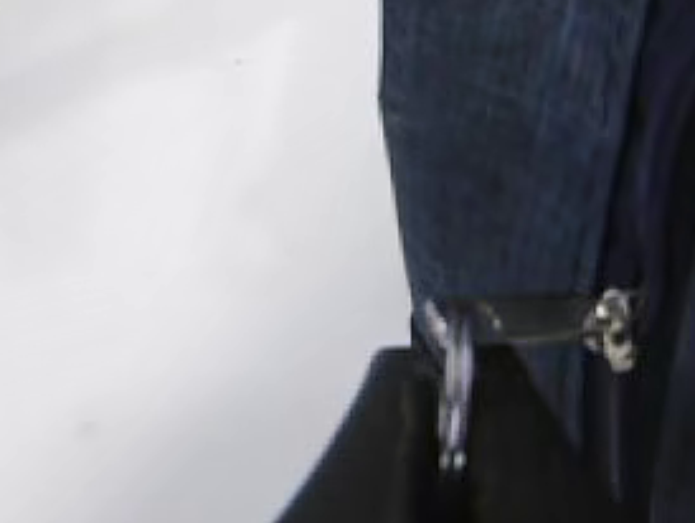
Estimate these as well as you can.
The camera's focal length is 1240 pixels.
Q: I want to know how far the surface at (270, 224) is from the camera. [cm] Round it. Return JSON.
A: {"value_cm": 46}
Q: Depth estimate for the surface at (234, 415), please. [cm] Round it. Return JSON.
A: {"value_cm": 38}
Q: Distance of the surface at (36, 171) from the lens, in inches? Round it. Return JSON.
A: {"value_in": 23}
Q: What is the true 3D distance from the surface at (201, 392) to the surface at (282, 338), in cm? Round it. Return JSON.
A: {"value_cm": 3}
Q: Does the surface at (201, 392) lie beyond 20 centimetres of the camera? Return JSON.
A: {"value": true}
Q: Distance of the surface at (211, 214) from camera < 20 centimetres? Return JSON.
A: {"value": false}
